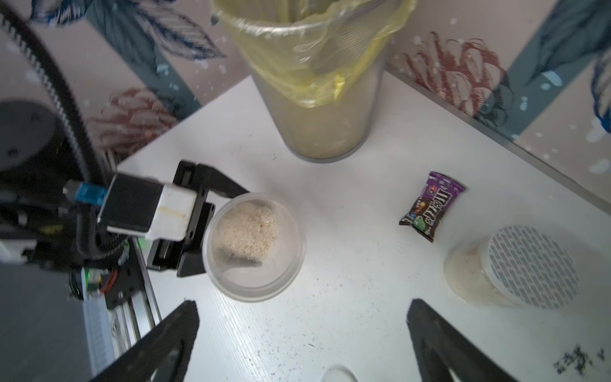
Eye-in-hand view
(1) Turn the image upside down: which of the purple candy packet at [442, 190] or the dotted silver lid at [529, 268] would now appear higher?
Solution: the dotted silver lid
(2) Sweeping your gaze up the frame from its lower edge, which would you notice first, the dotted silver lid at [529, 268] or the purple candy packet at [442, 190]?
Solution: the dotted silver lid
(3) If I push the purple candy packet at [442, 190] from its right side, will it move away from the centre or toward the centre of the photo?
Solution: toward the centre
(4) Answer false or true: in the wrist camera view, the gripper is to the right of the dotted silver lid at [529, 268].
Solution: false
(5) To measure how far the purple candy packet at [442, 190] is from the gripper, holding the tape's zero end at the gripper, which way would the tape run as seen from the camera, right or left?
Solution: right
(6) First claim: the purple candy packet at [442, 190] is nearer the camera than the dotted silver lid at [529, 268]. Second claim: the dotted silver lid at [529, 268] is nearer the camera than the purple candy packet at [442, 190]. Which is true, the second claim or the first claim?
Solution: the second claim
